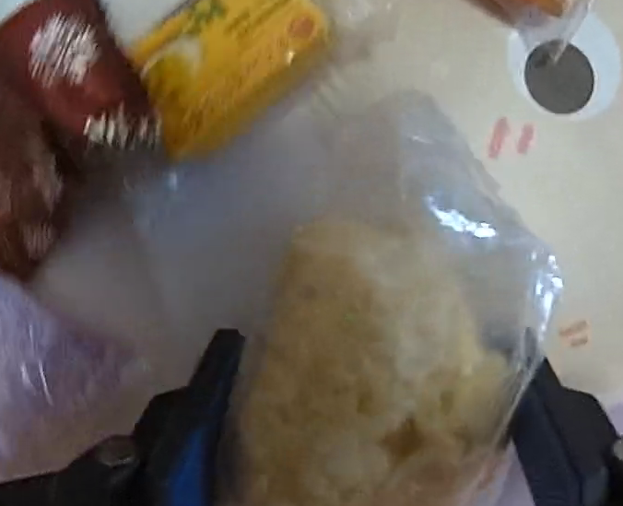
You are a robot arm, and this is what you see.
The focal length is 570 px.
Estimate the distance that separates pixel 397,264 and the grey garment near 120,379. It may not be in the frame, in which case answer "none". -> none
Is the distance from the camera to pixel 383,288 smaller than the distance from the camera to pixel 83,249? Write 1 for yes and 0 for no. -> 1
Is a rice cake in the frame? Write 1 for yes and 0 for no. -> 1
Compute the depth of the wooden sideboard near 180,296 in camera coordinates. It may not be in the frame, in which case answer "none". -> none
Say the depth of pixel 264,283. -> approximately 12.4 cm
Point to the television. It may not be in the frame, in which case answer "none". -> none
